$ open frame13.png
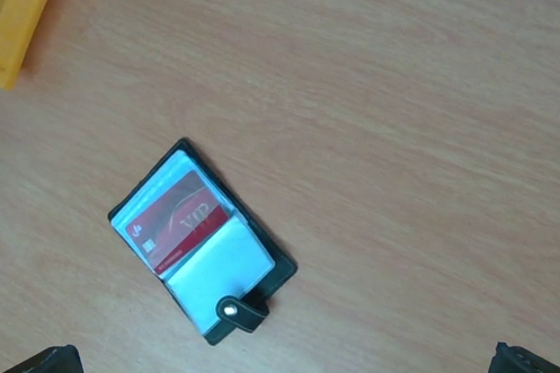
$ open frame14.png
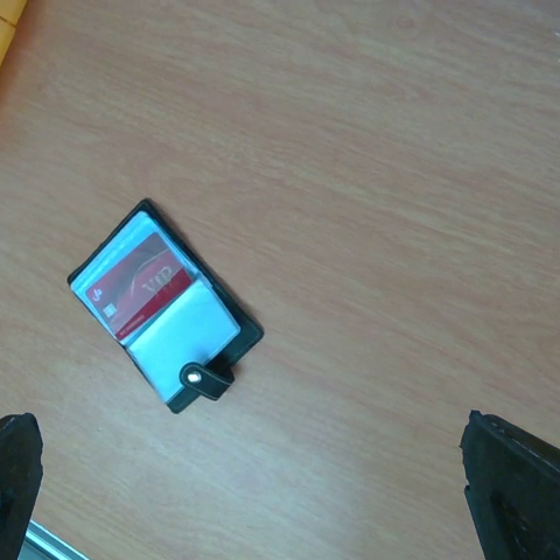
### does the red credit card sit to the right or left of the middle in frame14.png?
left

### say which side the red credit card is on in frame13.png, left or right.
left

